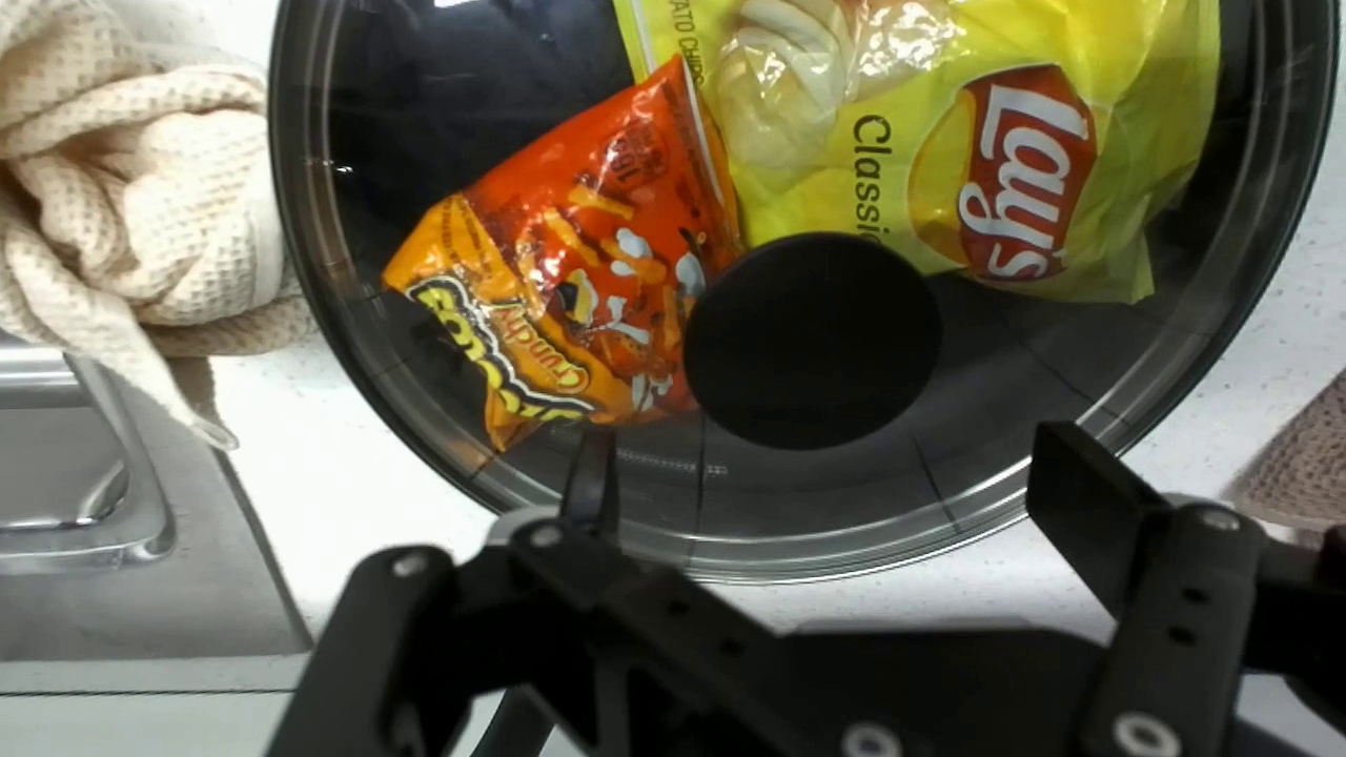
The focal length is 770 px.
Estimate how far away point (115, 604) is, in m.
0.407
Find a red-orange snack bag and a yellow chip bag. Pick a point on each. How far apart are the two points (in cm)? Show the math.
Red-orange snack bag: at (558, 261), depth: about 22.0 cm
Yellow chip bag: at (970, 129), depth: about 19.9 cm
Difference across the image: about 11.4 cm
Depth difference = 22.0 - 19.9 = 2.1 cm
Distance = sqrt(difference across the image^2 + depth difference^2) = sqrt(11.4^2 + 2.1^2) = 11.6 cm
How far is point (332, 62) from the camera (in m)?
0.199
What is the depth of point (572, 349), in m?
0.227
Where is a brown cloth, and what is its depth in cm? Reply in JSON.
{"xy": [1291, 485], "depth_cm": 32.5}
